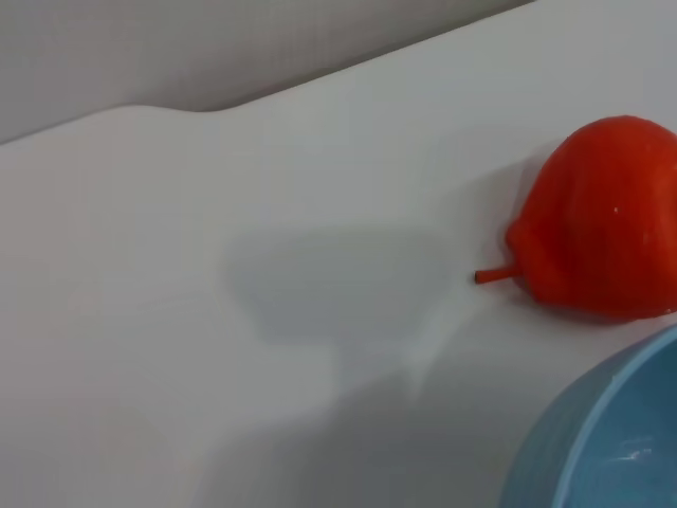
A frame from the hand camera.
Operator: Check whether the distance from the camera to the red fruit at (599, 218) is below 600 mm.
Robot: Yes.
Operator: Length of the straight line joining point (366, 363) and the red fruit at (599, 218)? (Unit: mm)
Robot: Roughly 112 mm in a straight line.
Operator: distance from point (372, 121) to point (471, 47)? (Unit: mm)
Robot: Straight line: 73 mm.
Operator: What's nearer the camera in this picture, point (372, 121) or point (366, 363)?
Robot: Point (366, 363) is closest.
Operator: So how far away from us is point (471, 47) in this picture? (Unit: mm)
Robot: That's 354 mm.
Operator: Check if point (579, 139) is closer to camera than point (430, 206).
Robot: Yes.
